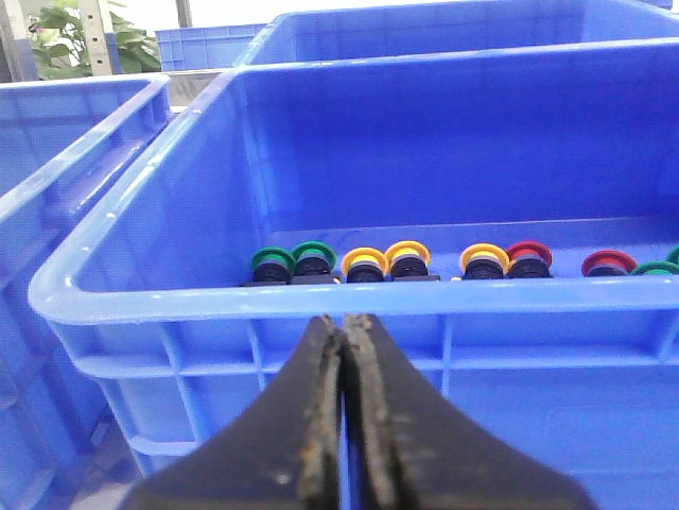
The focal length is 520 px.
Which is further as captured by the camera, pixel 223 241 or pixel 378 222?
pixel 378 222

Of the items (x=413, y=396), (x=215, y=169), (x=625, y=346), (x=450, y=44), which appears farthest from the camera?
(x=450, y=44)

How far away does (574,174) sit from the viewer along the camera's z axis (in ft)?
1.564

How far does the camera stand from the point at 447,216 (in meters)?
0.502

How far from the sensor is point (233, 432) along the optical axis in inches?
2.83

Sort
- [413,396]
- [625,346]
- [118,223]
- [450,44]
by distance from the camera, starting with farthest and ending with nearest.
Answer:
[450,44], [118,223], [625,346], [413,396]

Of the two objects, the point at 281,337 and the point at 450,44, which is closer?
the point at 281,337

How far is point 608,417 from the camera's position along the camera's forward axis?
0.202 metres

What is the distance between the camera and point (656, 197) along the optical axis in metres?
0.486

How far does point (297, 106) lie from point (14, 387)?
0.295 metres

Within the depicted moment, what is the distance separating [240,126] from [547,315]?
323mm

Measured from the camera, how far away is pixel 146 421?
21.1cm

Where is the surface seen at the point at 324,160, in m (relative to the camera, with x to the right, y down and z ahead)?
(-0.015, -0.064, 0.475)

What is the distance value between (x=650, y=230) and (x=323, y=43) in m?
0.482

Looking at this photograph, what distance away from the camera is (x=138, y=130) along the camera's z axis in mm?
386

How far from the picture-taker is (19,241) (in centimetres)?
25.4

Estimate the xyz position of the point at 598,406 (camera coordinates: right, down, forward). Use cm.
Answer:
(9.8, 6.6, 19.9)

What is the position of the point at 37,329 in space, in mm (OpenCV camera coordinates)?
(-152, 49, 264)

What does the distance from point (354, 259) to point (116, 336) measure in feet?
0.816

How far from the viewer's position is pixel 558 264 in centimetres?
44.4

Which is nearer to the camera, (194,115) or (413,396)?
(413,396)

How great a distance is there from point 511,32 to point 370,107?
381mm

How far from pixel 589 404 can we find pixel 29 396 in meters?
0.255
